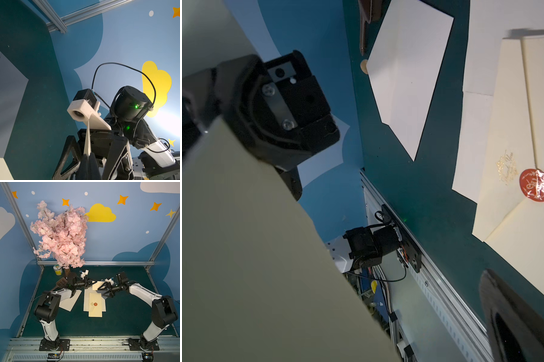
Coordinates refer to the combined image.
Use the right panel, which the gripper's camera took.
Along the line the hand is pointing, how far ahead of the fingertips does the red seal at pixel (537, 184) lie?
3.9 in

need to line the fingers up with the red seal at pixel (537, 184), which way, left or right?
Right

